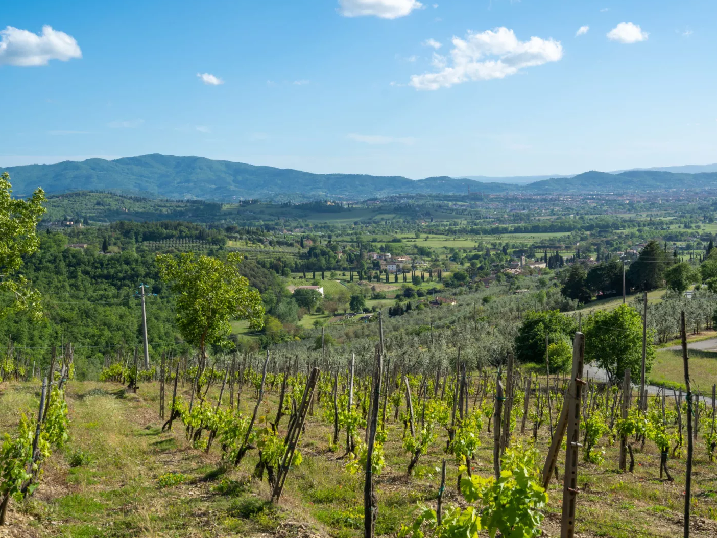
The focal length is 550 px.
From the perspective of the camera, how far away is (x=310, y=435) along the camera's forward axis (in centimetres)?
1684

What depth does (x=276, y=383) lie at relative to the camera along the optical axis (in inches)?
1252

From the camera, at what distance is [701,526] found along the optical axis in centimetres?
955

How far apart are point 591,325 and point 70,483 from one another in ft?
103

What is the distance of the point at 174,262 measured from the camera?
22.3 metres

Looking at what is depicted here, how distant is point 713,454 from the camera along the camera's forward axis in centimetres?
1636

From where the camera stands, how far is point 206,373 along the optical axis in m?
31.5

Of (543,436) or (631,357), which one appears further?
(631,357)

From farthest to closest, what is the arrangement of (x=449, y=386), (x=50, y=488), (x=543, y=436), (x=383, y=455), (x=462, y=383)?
(x=449, y=386) > (x=543, y=436) > (x=462, y=383) > (x=383, y=455) > (x=50, y=488)

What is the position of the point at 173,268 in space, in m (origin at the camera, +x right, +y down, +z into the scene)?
(-7.50, -0.01, 22.12)

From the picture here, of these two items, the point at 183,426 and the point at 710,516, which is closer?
the point at 710,516

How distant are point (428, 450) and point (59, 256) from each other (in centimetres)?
5733

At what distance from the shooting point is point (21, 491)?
853 cm

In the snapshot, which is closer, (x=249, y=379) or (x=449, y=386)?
(x=449, y=386)

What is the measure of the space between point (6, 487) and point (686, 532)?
8539 mm

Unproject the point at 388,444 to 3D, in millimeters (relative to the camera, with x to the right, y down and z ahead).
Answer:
(859, 5068, 15952)

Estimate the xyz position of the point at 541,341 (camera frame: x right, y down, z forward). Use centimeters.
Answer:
(1367, 539, 4132)

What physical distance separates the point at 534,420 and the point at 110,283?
2030 inches

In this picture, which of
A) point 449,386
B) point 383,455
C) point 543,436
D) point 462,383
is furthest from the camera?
point 449,386

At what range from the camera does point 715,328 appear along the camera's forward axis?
44905 millimetres

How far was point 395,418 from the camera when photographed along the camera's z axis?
20325mm

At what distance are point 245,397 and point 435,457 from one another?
573 inches

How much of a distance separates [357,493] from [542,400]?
53.2 feet
